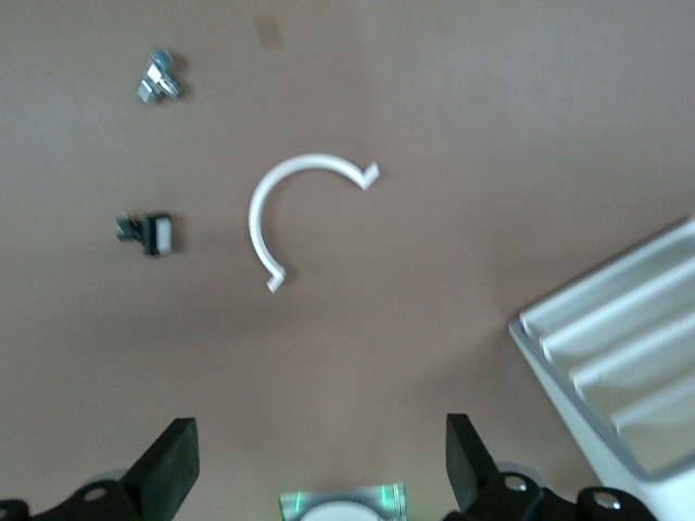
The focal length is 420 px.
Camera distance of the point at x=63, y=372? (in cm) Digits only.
57.6

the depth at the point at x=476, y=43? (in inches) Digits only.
18.2

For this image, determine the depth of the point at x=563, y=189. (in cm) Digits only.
51.0

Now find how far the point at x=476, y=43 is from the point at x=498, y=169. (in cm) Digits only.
14.2

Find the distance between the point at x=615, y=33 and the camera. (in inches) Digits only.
18.1

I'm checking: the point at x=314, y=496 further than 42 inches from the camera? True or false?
false

